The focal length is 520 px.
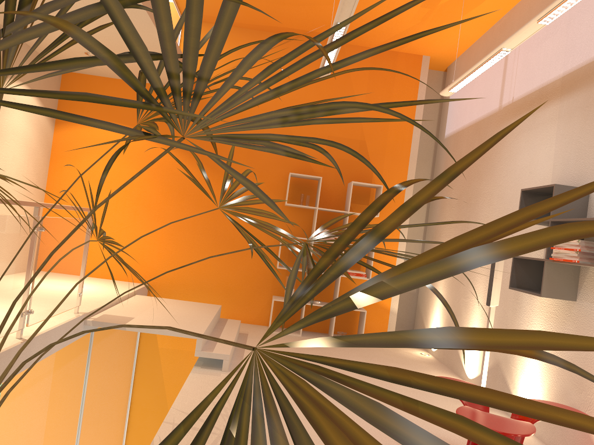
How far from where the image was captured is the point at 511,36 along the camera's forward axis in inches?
142

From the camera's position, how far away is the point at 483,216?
5327 mm

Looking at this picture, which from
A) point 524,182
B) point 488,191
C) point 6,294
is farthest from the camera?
point 488,191

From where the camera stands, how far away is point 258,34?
22.4 ft

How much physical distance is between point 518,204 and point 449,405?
1.86 metres

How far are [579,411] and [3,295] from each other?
3460mm

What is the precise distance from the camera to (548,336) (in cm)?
60

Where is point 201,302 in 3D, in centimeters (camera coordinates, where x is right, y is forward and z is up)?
(-124, 674, -105)

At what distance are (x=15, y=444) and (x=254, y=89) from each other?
3.54 meters

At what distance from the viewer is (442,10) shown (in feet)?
18.2

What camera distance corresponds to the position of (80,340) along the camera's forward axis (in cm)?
449

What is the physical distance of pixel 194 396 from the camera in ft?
12.3

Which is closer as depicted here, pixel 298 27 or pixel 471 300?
pixel 471 300

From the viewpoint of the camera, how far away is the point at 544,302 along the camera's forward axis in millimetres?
3974

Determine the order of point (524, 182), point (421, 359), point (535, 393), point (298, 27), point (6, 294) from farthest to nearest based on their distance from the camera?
point (298, 27), point (421, 359), point (524, 182), point (535, 393), point (6, 294)

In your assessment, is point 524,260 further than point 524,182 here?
No

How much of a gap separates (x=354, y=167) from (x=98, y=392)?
4045 mm

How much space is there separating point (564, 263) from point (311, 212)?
3.83 meters

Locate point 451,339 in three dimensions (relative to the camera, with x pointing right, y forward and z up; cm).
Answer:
(19, 64, -15)

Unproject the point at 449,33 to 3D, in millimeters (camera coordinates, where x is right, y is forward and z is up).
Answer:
(1804, 6119, 2242)

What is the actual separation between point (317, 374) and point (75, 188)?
667 cm

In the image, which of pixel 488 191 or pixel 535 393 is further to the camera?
pixel 488 191

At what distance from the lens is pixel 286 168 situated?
22.4 feet
